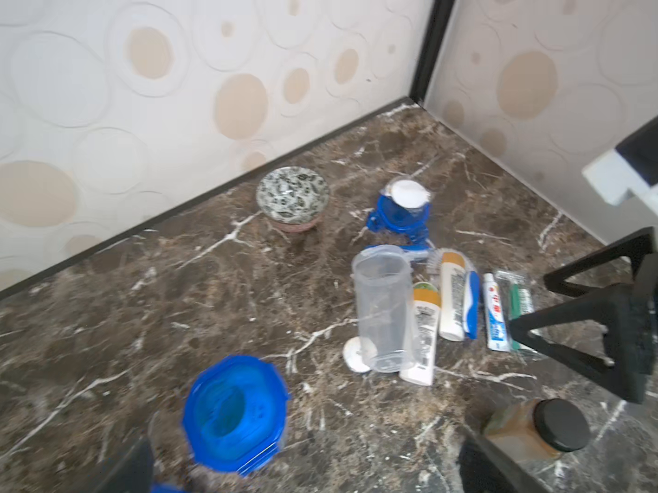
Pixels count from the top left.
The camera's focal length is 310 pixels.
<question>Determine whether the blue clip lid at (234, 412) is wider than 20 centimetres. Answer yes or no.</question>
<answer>no</answer>
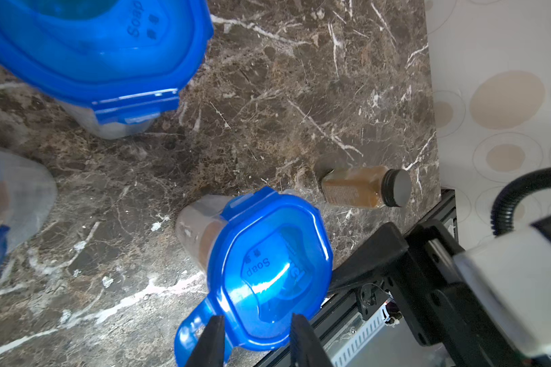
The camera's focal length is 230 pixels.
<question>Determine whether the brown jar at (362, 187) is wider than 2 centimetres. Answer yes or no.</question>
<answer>yes</answer>
